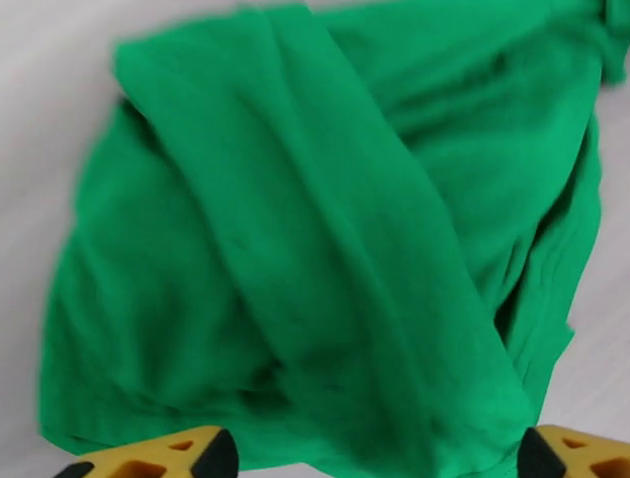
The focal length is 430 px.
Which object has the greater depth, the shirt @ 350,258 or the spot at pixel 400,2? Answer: The spot at pixel 400,2.
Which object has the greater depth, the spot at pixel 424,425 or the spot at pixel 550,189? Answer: The spot at pixel 550,189.
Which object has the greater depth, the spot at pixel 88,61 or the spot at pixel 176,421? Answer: The spot at pixel 88,61.
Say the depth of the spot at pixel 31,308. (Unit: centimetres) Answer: 18.5 cm.
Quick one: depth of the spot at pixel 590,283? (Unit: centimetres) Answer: 19.9 cm.
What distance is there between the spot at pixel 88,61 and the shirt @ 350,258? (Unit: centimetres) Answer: 20.1 cm.
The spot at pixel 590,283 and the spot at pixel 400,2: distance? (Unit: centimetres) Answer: 19.3 cm.
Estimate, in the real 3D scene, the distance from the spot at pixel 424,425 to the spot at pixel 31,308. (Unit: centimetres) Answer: 20.1 cm.
